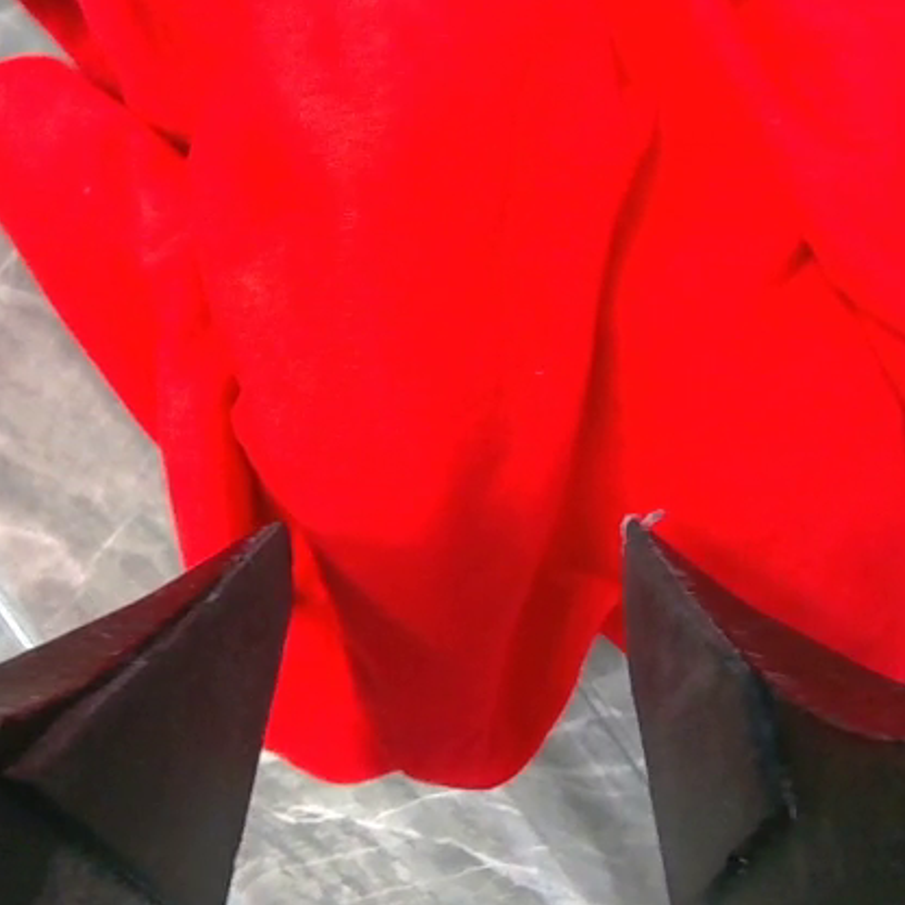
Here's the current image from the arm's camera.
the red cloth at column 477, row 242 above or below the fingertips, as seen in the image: above
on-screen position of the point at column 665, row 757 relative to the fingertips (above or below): below
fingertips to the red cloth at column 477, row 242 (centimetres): 5
